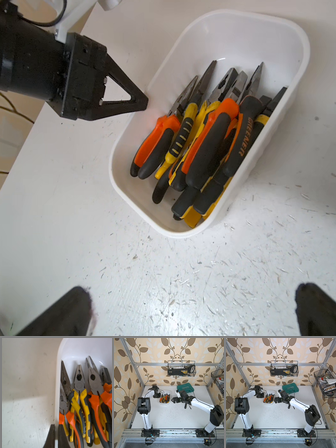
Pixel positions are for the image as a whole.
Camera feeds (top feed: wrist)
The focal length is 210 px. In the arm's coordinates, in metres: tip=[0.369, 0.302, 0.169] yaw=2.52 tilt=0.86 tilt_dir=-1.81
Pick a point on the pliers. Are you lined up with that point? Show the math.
Pliers: pixel (205, 140)
Where the gripper would land, going straight down: (246, 272)
Error right in the image ≈ -0.021 m
Error up in the image ≈ 0.122 m
Image right, in the arm's axes = (cos(yaw), sin(yaw)) = (cos(2.52), sin(2.52)) = (-0.813, 0.582)
Image up, in the arm's axes = (-sin(yaw), cos(yaw)) = (-0.582, -0.813)
Move = error right · image right + error up · image up = -0.021 · (-0.813, 0.582) + 0.122 · (-0.582, -0.813) = (-0.054, -0.111) m
Goal = tip + move = (0.369, 0.302) + (-0.054, -0.111) = (0.315, 0.191) m
Length of the move = √((-0.054)² + (-0.111)²) = 0.123 m
Lined up (within 0.02 m)? 0.123 ≥ 0.02, so no
